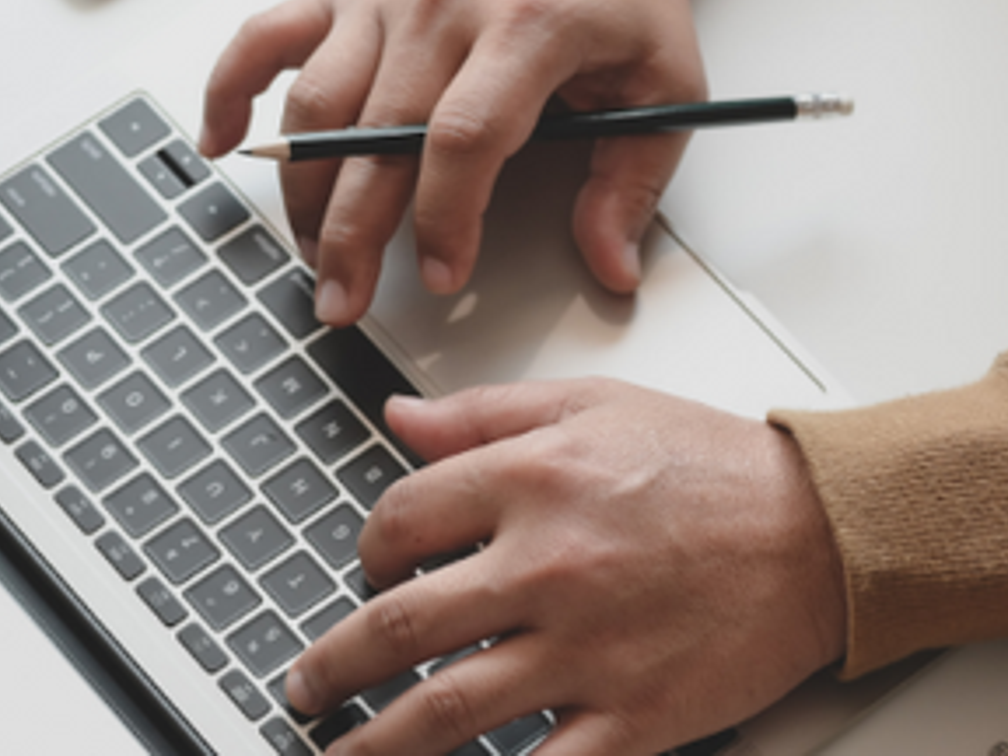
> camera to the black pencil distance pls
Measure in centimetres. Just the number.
86.4
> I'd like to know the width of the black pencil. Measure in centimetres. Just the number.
0.6
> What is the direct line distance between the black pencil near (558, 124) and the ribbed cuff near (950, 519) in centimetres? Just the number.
18.0
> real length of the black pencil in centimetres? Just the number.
17.7
